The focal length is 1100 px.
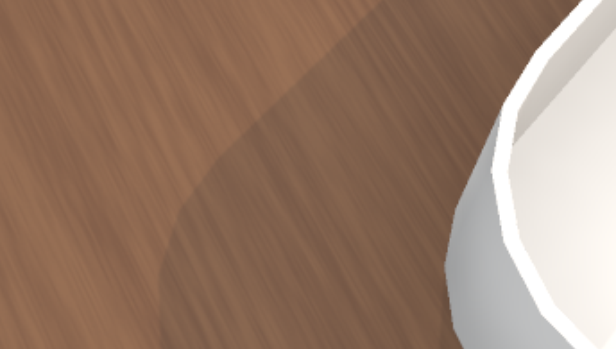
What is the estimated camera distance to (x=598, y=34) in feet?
0.813

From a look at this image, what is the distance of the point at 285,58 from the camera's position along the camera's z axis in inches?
10.21

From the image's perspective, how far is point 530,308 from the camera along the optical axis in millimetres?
189

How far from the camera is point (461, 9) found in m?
0.269

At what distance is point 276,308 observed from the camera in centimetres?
23.1

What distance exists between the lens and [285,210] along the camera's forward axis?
0.242m

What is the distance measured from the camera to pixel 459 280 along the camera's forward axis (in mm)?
225

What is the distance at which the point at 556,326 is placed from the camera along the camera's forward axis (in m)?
0.184

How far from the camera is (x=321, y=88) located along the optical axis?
25.6 centimetres
